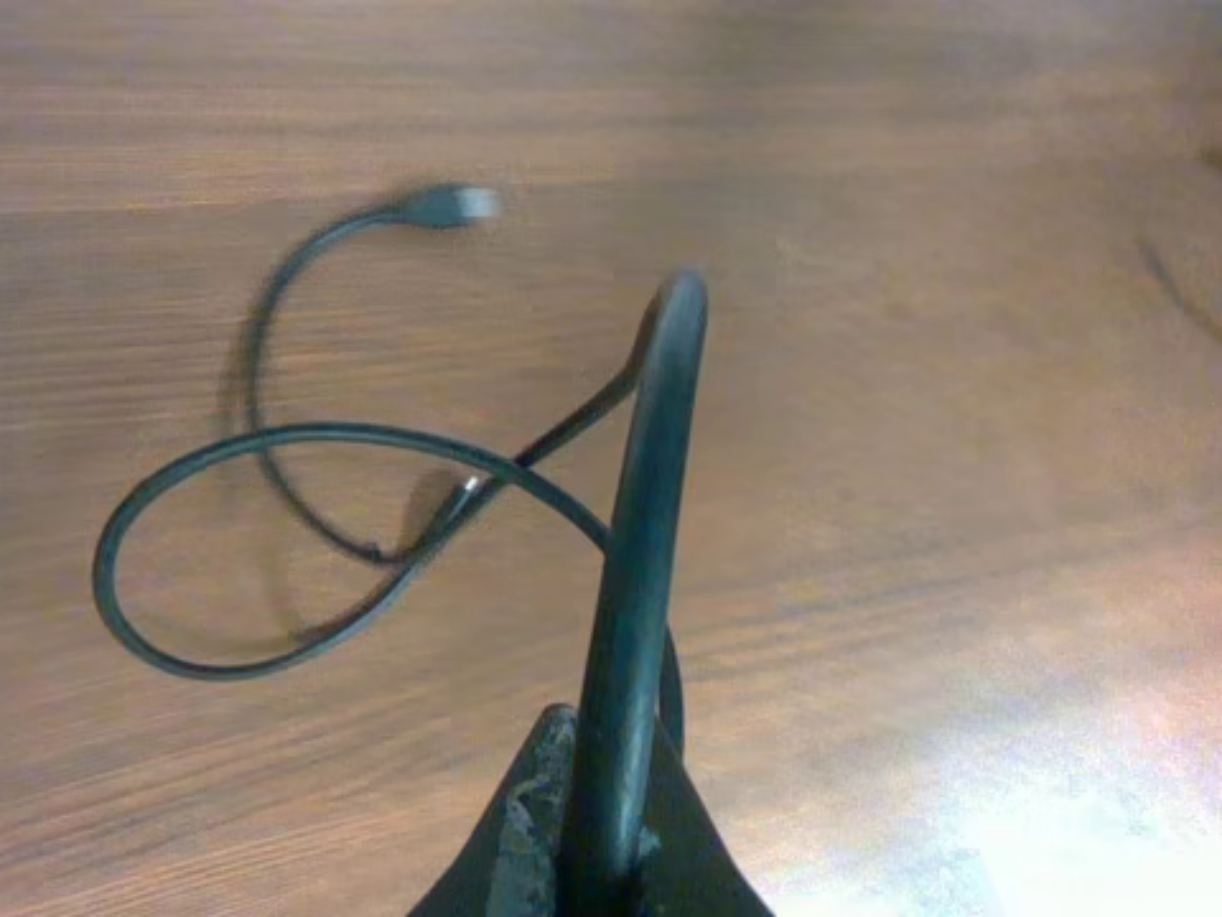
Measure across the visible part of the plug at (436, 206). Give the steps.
Physical span ≈ 5.2 cm
Edges: (395, 206), (497, 206)
Span in pixels = 497 - 395 = 102 px
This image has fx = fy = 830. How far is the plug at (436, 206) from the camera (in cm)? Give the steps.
Depth = focal length × physical span / span in pixels = 830 × 5.2 / 102 = 42.3 cm
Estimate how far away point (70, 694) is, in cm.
31.7
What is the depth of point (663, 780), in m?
0.075
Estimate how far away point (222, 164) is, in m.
0.398
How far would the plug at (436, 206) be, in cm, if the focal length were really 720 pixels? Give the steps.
Depth = focal length × physical span / span in pixels = 720 × 5.2 / 102 = 36.7 cm
